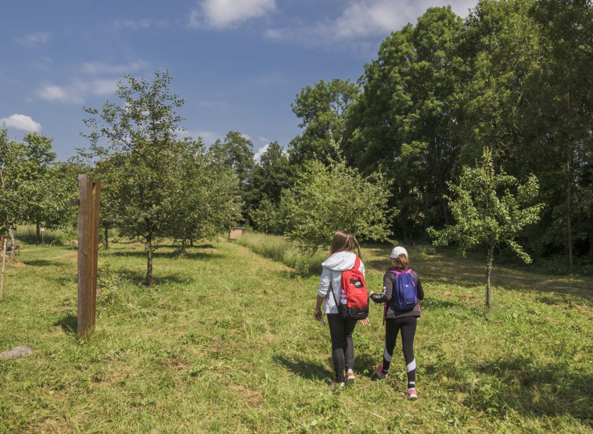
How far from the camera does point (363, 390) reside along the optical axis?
15.5 ft

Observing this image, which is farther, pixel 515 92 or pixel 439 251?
pixel 439 251

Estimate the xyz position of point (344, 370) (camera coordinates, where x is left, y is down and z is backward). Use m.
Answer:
(-0.66, 2.11, -4.91)

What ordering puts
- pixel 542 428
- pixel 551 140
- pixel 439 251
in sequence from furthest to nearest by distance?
1. pixel 439 251
2. pixel 551 140
3. pixel 542 428

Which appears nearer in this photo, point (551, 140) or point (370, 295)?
point (370, 295)

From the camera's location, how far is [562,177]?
59.6 feet

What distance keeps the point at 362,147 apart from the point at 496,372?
28479mm

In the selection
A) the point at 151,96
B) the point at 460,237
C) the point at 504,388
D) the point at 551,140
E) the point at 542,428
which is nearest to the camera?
the point at 542,428

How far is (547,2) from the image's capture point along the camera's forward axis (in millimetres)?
14930

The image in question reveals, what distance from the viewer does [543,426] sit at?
3.93 meters

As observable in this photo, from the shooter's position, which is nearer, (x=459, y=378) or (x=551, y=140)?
(x=459, y=378)

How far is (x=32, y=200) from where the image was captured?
1410 cm

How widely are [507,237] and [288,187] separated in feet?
133

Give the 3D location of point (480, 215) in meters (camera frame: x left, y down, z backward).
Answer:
(-4.63, -0.04, -8.99)

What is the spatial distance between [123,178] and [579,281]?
58.3 ft

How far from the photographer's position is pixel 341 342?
15.4 ft

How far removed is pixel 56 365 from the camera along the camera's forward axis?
5.24 meters

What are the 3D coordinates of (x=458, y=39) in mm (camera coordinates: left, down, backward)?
(-11769, -12927, -25984)

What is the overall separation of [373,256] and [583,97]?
44.1ft

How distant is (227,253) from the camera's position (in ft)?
72.9

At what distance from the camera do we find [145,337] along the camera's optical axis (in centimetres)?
652

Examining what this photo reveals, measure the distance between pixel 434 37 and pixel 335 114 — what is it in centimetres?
1693

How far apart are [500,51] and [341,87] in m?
25.2
